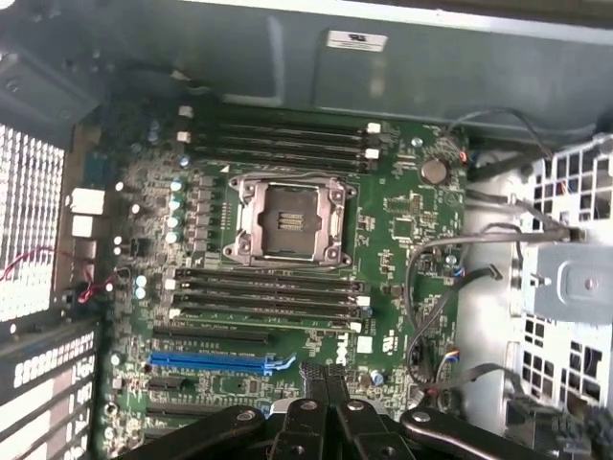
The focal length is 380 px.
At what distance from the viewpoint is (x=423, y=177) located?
0.31 meters

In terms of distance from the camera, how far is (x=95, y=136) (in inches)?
11.17

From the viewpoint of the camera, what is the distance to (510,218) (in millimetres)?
335

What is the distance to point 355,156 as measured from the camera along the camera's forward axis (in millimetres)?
309

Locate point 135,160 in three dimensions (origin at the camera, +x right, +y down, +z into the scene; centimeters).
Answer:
(-14.0, -6.1, 30.8)

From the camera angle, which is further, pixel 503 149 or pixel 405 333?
pixel 503 149

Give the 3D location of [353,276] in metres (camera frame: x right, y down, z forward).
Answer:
(0.040, 0.035, 0.311)

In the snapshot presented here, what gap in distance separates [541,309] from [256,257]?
20.4cm

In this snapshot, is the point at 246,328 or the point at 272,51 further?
the point at 246,328

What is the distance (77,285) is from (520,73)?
0.34m

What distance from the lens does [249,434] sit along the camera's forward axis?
92 millimetres

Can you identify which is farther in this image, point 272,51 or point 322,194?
point 322,194

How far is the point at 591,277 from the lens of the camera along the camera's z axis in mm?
236

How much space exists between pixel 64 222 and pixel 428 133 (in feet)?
0.96

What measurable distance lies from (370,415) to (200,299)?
0.740ft

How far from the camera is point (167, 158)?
309 mm

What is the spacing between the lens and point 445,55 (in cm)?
21.0

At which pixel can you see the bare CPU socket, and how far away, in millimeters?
[286,223], 308 millimeters
